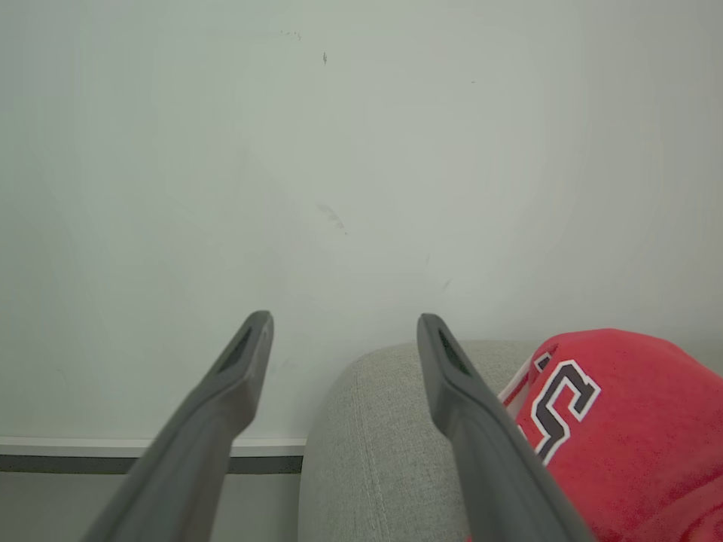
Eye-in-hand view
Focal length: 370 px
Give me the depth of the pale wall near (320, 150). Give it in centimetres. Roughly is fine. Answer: It's 42 centimetres away.
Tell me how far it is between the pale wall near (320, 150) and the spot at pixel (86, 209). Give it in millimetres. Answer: Just about 272 millimetres.
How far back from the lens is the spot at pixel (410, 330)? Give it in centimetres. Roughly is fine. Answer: Around 52 centimetres.
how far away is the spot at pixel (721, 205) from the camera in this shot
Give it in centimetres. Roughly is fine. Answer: About 51 centimetres.
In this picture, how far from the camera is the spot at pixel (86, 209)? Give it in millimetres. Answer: Maybe 402 millimetres.
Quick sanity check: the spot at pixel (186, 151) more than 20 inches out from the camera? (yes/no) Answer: No.
